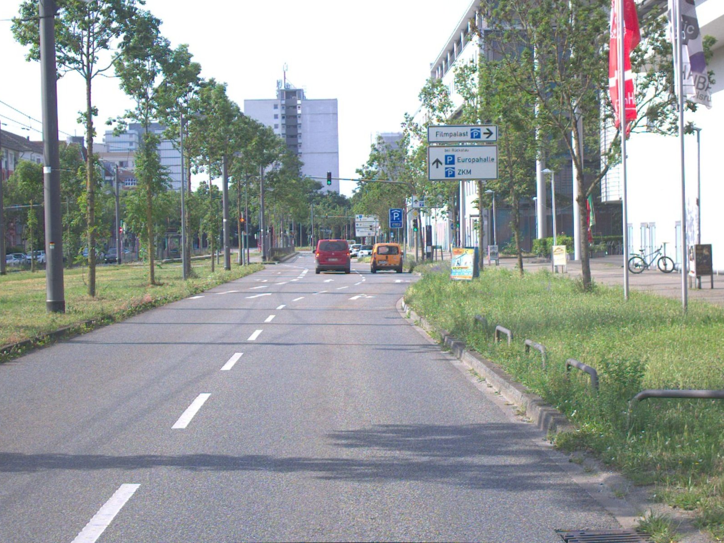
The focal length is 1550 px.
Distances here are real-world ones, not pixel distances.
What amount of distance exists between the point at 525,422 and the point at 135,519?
5.68 metres

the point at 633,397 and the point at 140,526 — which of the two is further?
the point at 633,397

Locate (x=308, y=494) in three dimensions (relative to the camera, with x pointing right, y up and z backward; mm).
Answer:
(-329, -1375, -9632)

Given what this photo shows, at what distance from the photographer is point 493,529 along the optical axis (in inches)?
336

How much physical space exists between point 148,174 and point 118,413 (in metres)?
35.8

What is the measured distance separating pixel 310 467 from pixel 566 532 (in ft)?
9.00

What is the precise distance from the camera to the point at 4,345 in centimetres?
2049

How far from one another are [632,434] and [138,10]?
2646 centimetres

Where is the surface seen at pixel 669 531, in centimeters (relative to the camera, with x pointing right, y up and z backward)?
(163, -137, -822)

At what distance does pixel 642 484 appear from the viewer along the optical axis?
9772 mm

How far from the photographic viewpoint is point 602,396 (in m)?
13.1

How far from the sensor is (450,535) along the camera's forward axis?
8278mm

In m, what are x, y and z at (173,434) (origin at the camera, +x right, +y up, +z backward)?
(-1.54, -1.32, -12.64)

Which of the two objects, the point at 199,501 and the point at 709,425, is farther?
the point at 709,425

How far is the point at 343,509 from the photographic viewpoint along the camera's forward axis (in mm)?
9104

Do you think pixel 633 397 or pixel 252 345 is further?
pixel 252 345

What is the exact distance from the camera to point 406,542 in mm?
8107

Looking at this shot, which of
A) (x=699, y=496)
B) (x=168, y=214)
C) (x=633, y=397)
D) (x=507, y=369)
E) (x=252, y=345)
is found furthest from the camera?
(x=168, y=214)

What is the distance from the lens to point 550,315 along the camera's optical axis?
2605 centimetres

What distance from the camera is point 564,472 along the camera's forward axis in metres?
10.7

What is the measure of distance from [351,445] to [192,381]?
5740 millimetres

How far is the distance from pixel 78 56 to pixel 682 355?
2203 centimetres

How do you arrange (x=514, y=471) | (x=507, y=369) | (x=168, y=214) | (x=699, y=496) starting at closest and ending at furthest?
(x=699, y=496) → (x=514, y=471) → (x=507, y=369) → (x=168, y=214)
